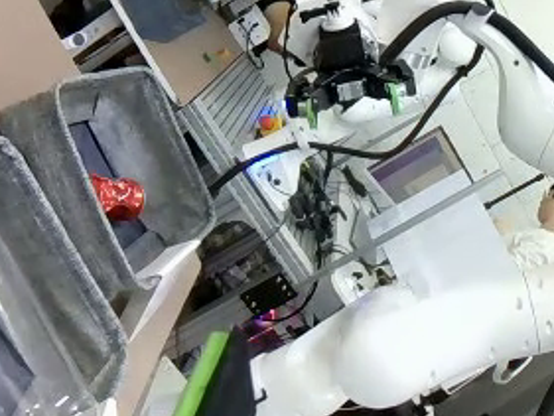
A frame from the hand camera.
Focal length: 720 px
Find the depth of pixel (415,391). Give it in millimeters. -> ~807 millimeters
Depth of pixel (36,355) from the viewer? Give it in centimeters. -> ~60 centimeters
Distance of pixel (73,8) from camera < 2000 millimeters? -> no
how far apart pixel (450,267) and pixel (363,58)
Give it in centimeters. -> ~132 centimeters
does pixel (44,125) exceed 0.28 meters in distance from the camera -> yes
